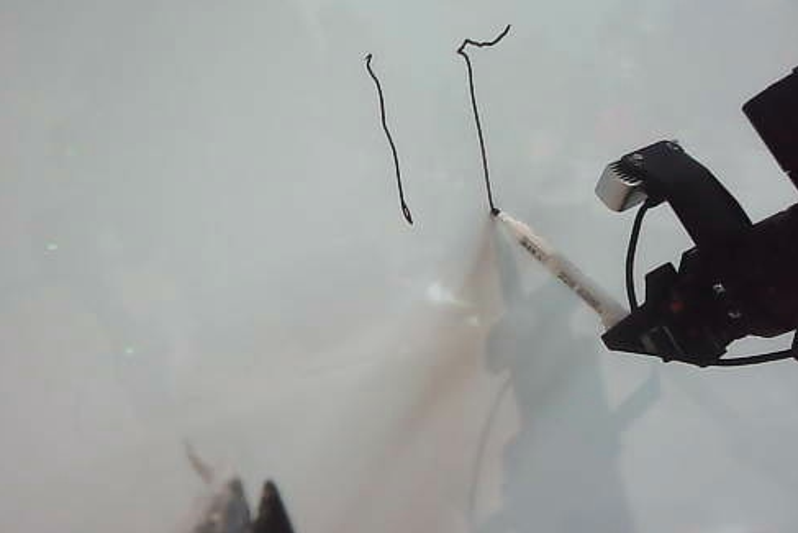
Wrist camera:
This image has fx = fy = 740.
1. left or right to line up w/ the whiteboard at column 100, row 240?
left
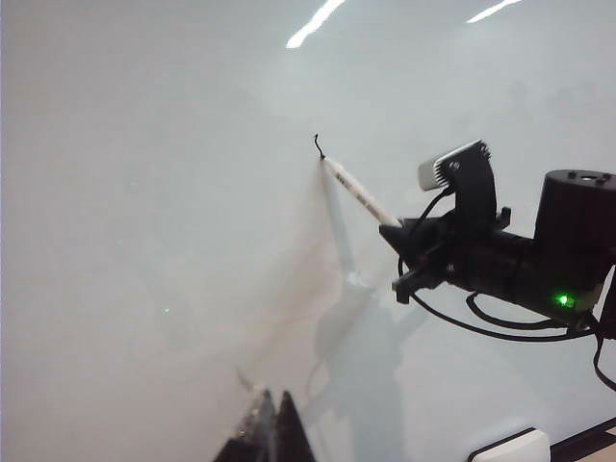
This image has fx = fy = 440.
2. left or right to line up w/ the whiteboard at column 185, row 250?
left
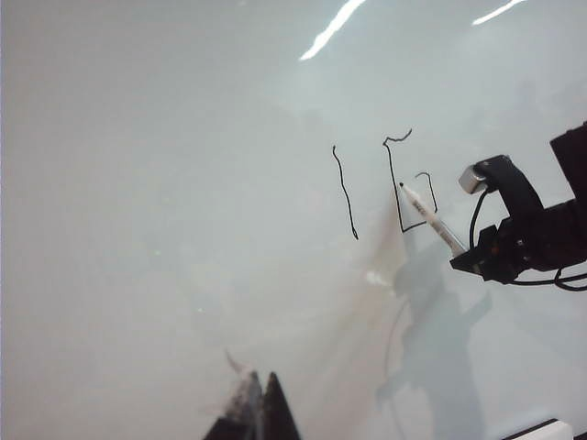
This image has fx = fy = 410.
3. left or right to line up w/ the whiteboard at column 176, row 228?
left
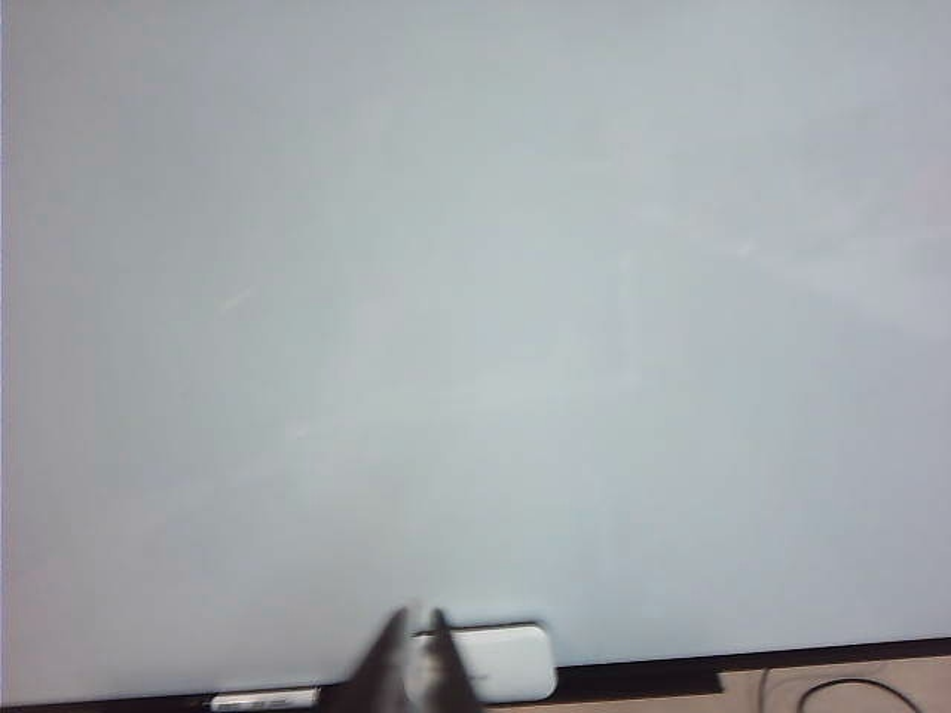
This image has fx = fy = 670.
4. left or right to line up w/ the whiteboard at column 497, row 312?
right
